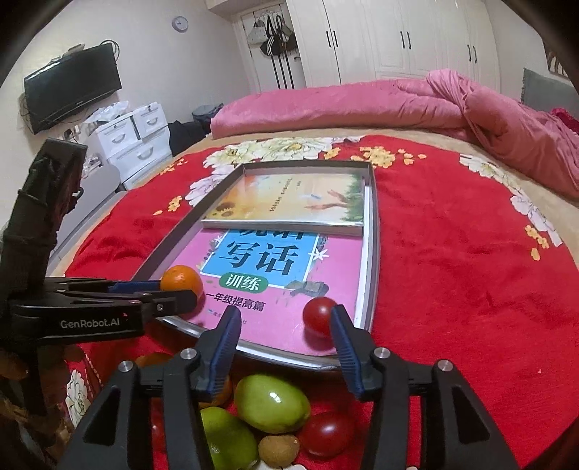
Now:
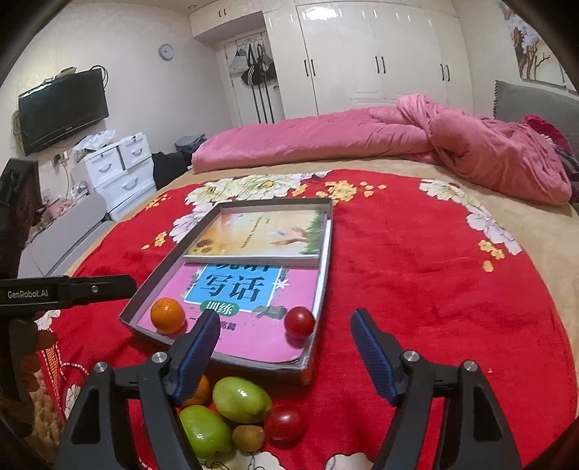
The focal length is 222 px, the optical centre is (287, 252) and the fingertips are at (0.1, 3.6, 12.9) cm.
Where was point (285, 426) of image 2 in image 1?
[327, 440]
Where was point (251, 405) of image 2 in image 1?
[285, 413]
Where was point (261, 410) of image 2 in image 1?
[298, 418]
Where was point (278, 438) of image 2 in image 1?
[316, 453]
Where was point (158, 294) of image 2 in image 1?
[170, 263]
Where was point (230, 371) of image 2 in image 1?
[260, 366]
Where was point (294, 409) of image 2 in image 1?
[340, 416]
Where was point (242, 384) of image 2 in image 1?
[275, 385]
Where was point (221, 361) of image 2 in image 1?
[248, 353]
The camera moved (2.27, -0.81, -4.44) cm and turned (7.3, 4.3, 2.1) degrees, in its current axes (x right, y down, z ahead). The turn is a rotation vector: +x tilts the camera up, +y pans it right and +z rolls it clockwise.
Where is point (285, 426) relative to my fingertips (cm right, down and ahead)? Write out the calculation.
Match in image 1: (327, 440)
Lens distortion: too large to triangulate
Depth: about 12.3 cm
Right of the camera: about -0.2 cm
Down from the camera: about 12.4 cm
From the fingertips = (right, down, depth) - fingertips = (-0.2, 12.4, 12.3) - (0.1, 3.6, 12.9) = (-0.3, 8.8, -0.6) cm
Would closing now pinch that exact spot? no
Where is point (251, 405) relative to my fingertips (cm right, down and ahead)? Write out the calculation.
Match in image 1: (285, 413)
Lens distortion: large, but it has little effect on this depth
Without the rotation = (285, 413) rotated by (-7.3, -4.3, -2.1) degrees = (274, 462)
Shift in y = 462 - 405 = 57 px
Pixels from centre = 462 - 252 = 210 px
Depth = (focal length * move down - pixels from centre * move ahead) / shift = (222 * (-0.81) - 210 * (-4.44)) / 57 = (-179.82 - (-932.4)) / 57 = 752.58 / 57 = 13.2 cm
Right of the camera: about -2.6 cm
Down from the camera: about 11.1 cm
From the fingertips = (right, down, depth) - fingertips = (-2.6, 11.1, 13.2) - (0.1, 3.6, 12.9) = (-2.7, 7.5, 0.3) cm
Would closing now pinch that exact spot? no
